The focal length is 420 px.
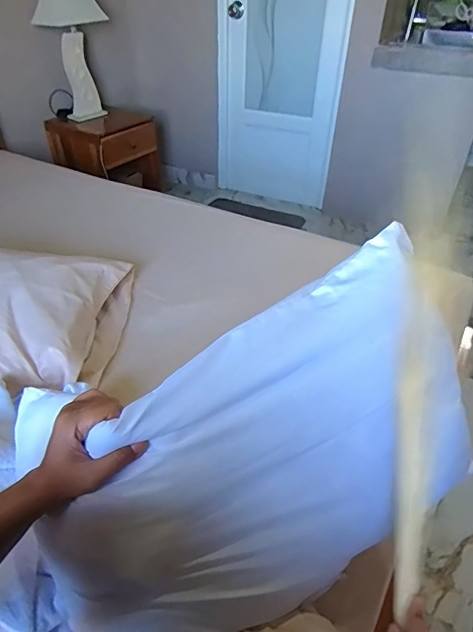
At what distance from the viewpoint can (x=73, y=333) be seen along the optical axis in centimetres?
81.1

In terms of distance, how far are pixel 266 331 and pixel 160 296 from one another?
1.915 feet

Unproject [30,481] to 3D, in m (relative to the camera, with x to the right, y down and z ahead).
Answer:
(-0.200, 0.161, 0.392)

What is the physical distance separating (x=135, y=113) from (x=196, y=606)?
2.321m

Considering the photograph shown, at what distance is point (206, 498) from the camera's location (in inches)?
16.48

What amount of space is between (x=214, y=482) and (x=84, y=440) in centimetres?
13.6

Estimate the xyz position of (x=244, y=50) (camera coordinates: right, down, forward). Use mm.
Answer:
(39, -1402, 2373)

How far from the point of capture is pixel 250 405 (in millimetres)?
427

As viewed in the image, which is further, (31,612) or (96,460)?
(31,612)

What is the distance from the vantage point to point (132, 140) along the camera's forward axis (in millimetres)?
2201

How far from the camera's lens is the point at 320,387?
0.456 m

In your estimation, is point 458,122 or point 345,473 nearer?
point 345,473

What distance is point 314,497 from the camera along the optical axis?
467 millimetres

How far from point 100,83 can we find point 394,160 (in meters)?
1.649

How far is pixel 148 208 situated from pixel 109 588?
1341 millimetres

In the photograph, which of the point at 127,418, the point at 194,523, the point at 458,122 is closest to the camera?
the point at 127,418

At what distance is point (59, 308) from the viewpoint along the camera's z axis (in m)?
0.824

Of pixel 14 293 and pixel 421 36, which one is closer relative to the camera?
pixel 14 293

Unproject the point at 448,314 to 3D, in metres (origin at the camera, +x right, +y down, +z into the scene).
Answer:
(0.527, 0.000, 1.081)

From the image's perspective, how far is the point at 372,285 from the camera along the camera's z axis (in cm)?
49.7

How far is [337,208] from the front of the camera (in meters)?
2.497

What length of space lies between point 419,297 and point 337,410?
16.6cm

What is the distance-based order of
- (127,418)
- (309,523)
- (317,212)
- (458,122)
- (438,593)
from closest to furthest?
(127,418) → (309,523) → (438,593) → (458,122) → (317,212)
